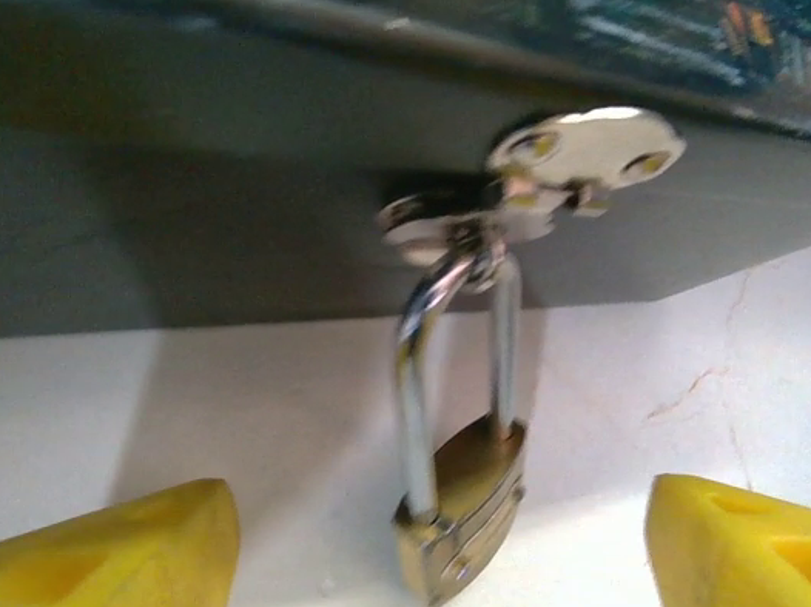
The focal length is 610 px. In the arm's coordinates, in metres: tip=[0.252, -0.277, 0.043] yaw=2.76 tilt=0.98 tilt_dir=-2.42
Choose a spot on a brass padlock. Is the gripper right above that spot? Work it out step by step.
Brass padlock: at (461, 507)
Going straight down, the gripper lands at: (424, 509)
Gap right in the image ≈ 0.008 m
Gap up in the image ≈ 0.000 m
Image right, in the arm's axes = (cos(yaw), sin(yaw)) = (cos(2.76), sin(2.76)) = (-0.928, 0.372)
Image up, in the arm's axes = (-sin(yaw), cos(yaw)) = (-0.372, -0.928)
Move = gap right * image right + gap up * image up = 0.008 * (-0.928, 0.372) + 0.000 * (-0.372, -0.928) = (-0.007, 0.003) m
Target = tip + move = (0.252, -0.277) + (-0.007, 0.003) = (0.245, -0.274) m
Distance to move = sqrt((-0.007)^2 + 0.003^2) = 0.008 m
Lined up (within 0.02 m)? 0.008 < 0.02, so yes
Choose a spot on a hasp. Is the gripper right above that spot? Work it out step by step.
Hasp: at (554, 176)
Going straight down, the gripper lands at: (424, 509)
Gap right in the image ≈ -0.015 m, ignoring height (the point only appears right of the landing spot because of the viewpoint)
Gap up in the image ≈ 0.030 m
Image right, in the arm's axes = (cos(yaw), sin(yaw)) = (cos(2.76), sin(2.76)) = (-0.928, 0.372)
Image up, in the arm's axes = (-sin(yaw), cos(yaw)) = (-0.372, -0.928)
Move = gap right * image right + gap up * image up = -0.015 * (-0.928, 0.372) + 0.030 * (-0.372, -0.928) = (0.003, -0.033) m
Target = tip + move = (0.252, -0.277) + (0.003, -0.033) = (0.255, -0.310) m
Distance to move = sqrt(0.003^2 + (-0.033)^2) = 0.033 m
Lined up (within 0.02 m)? 0.033 >= 0.02, so no
